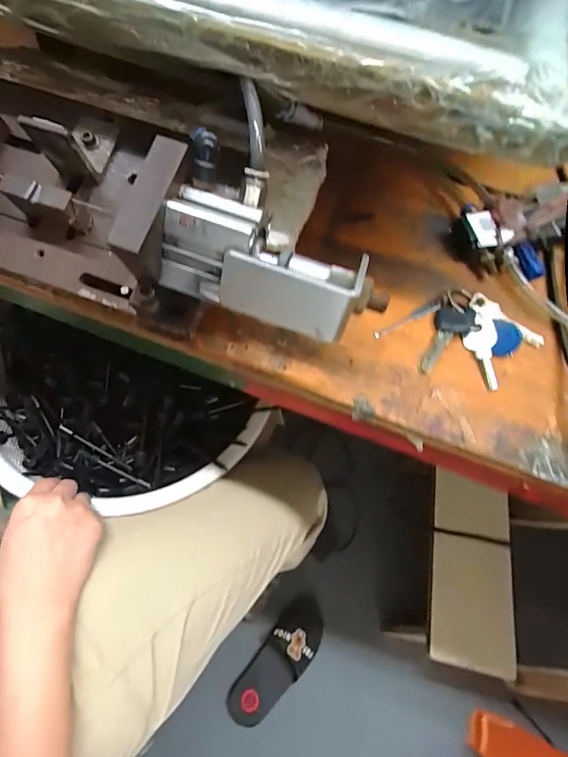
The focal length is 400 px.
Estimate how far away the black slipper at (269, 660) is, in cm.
78.8
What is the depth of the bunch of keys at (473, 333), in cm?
31.1
